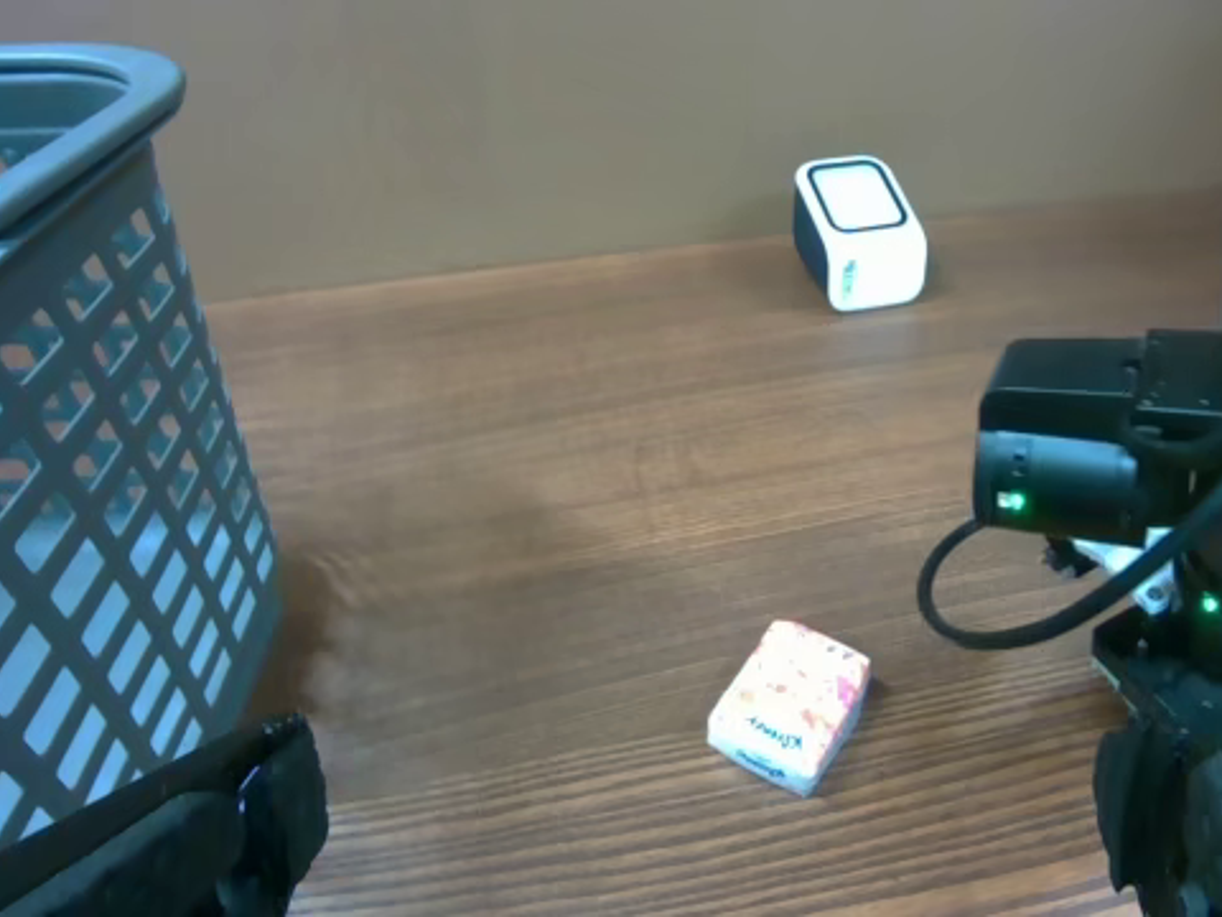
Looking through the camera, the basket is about 10.9 inches away.
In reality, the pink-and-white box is 2.3 inches wide.
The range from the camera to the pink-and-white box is 15.6 inches.
